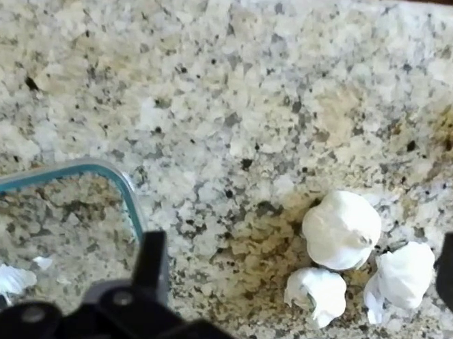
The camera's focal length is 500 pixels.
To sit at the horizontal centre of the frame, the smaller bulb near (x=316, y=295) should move left.
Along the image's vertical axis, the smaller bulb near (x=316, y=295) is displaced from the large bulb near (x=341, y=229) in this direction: down.
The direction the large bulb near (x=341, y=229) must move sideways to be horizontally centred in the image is left.
